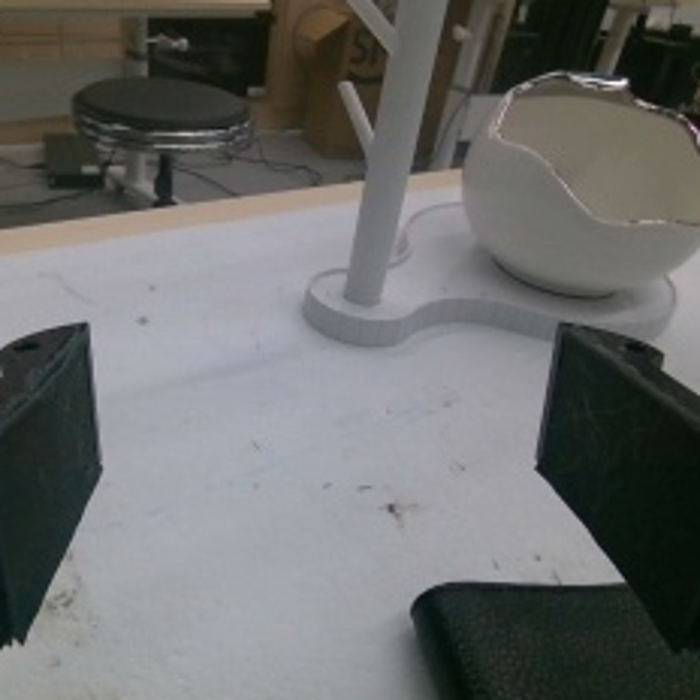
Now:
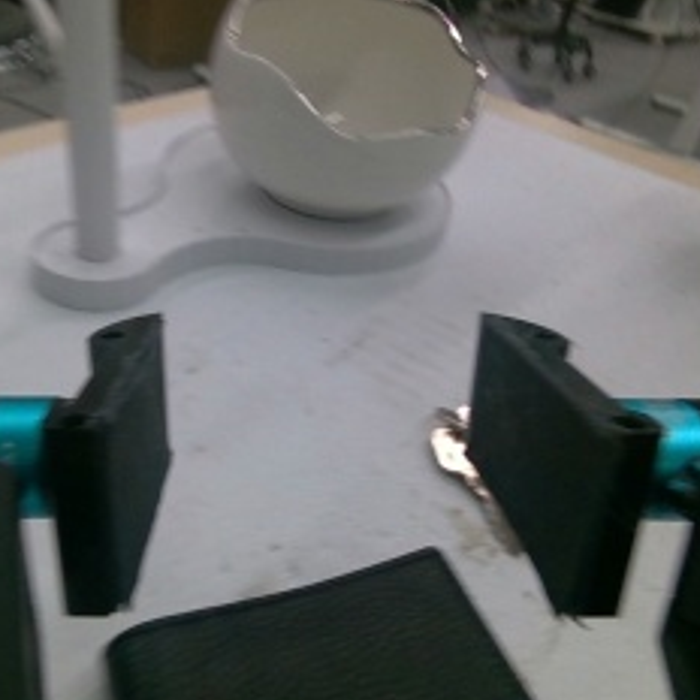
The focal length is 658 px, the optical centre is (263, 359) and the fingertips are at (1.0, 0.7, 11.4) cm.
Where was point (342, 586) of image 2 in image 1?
[617, 591]
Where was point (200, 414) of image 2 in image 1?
[459, 441]
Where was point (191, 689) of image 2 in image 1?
[498, 639]
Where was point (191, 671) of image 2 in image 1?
[496, 626]
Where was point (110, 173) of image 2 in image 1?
[390, 231]
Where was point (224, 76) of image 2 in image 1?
[480, 161]
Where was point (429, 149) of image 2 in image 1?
[673, 238]
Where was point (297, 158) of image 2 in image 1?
[545, 236]
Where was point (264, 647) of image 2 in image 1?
[555, 622]
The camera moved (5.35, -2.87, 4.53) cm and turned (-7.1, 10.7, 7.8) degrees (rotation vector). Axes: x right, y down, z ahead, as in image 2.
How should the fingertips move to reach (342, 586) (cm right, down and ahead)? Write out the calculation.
Match in image 1: (617, 591)
Lens distortion: small
Without the rotation = (617, 591) rotated by (7.1, -10.7, -7.8) degrees = (483, 452)
Disparity in x = 483 − 342 = 141 px
Pixels from centre = 483 − 263 = 220 px
Depth = (focal length × move right − pixels from centre × move ahead) ÷ disparity = (658 × 5.35 − 220 × 4.53) ÷ 141 = (3520.3 − 996.6) ÷ 141 = 2523.7 ÷ 141 = 17.9 cm
Right of the camera = (x − centre x) × depth ÷ focal length = (342 − 263) × 17.9 ÷ 658 = 2.1 cm
Down from the camera = (y − centre y) × depth ÷ focal length = (586 − 359) × 17.9 ÷ 658 = 6.2 cm
Offset = (right, down, depth) − fingertips = (2.1, 6.2, 17.9) − (1.0, 0.7, 11.4) = (1.1, 5.5, 6.5) cm
Between the fingers? no
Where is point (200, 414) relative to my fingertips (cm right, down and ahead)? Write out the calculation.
Match in image 1: (459, 441)
Lens distortion: small
Without the rotation = (459, 441) rotated by (7.1, -10.7, -7.8) degrees = (334, 340)
Disparity in x = 334 − 200 = 134 px
Pixels from centre = 334 − 263 = 71 px
Depth = (focal length × move right − pixels from centre × move ahead) ÷ disparity = (658 × 5.35 − 71 × 4.53) ÷ 134 = (3520.3 − 321.63) ÷ 134 = 3198.67 ÷ 134 = 23.9 cm
Right of the camera = (x − centre x) × depth ÷ focal length = (200 − 263) × 23.9 ÷ 658 = -2.3 cm
Down from the camera = (y − centre y) × depth ÷ focal length = (414 − 359) × 23.9 ÷ 658 = 2.0 cm
Offset = (right, down, depth) − fingertips = (-2.3, 2.0, 23.9) − (1.0, 0.7, 11.4) = (-3.3, 1.3, 12.5) cm
Between the fingers? no
